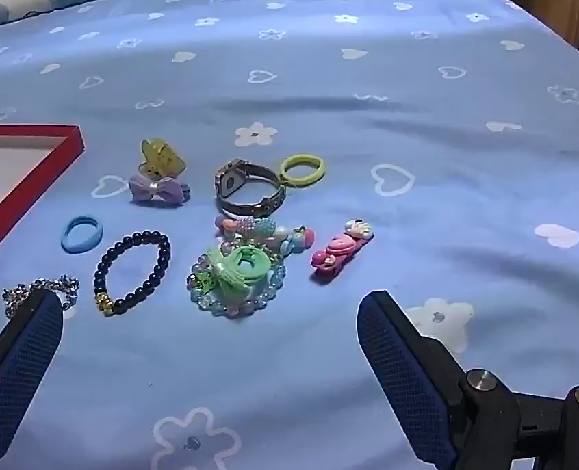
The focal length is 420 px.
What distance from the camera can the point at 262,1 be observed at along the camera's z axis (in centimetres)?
75.7

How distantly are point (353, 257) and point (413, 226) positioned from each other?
56 millimetres

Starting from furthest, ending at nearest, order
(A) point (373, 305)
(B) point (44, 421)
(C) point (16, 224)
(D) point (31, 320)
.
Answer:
(C) point (16, 224) > (B) point (44, 421) > (A) point (373, 305) > (D) point (31, 320)

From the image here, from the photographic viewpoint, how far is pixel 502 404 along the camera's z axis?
7.4cm

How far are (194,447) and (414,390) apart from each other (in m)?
0.152

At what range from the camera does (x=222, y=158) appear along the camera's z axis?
397 millimetres

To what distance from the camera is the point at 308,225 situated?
32.3 centimetres

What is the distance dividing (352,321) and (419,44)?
1.594ft

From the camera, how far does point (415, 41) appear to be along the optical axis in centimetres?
57.8

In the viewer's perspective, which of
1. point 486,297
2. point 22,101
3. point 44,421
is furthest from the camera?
point 22,101

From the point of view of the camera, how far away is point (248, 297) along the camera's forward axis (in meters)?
0.269

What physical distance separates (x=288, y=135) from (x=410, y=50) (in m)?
0.281

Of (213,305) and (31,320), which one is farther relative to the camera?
(213,305)

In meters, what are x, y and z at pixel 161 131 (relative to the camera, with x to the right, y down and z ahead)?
(-0.138, -0.112, 0.435)

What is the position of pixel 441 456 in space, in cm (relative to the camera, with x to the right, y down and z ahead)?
(3.2, 4.5, 7.3)

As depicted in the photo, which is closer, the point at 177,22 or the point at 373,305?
the point at 373,305

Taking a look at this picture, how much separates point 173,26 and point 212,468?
2.381ft

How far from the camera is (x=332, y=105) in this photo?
1.484ft

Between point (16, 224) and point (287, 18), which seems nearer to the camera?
point (16, 224)

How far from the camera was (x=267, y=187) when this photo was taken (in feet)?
1.185

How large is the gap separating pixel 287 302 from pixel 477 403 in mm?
197

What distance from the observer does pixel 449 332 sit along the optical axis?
23.7cm

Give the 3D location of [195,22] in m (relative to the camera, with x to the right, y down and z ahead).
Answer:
(-0.164, -0.391, 0.692)
